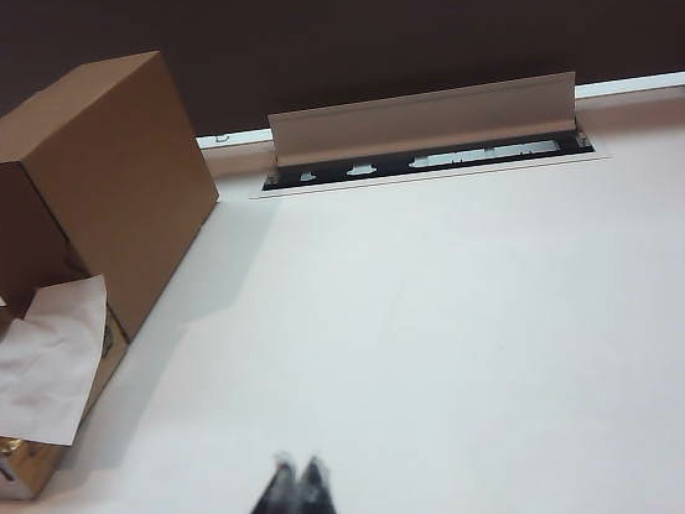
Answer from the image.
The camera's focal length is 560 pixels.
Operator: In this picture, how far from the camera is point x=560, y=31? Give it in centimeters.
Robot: 65.4
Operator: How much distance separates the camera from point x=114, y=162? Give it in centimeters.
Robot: 47.6
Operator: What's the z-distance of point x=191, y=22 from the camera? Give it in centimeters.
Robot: 68.5
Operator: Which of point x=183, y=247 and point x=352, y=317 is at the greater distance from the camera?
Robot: point x=183, y=247
